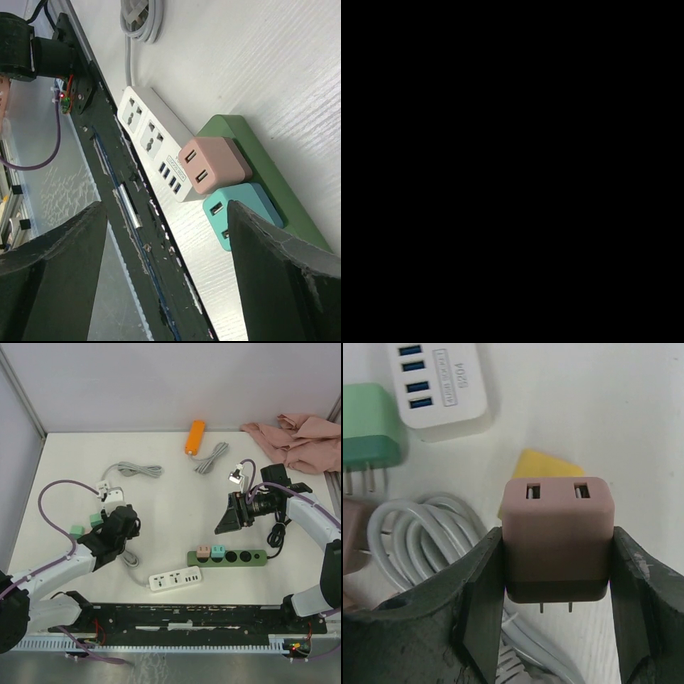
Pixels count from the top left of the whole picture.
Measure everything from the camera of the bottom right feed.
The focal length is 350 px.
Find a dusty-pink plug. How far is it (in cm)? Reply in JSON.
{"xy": [558, 531], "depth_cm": 12.0}
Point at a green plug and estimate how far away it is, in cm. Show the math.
Pixel: (353, 430)
Endpoints: (353, 384), (359, 470)
Span in pixels = √((359 - 353)² + (470 - 384)²) = 86 px
True span ≈ 4.9 cm
Distance from the camera = focal length · true span / span in pixels = 350 · 4.9 / 86 = 19.9 cm
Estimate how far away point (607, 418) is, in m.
0.239
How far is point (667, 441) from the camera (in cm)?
24.3
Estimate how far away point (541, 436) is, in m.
0.232
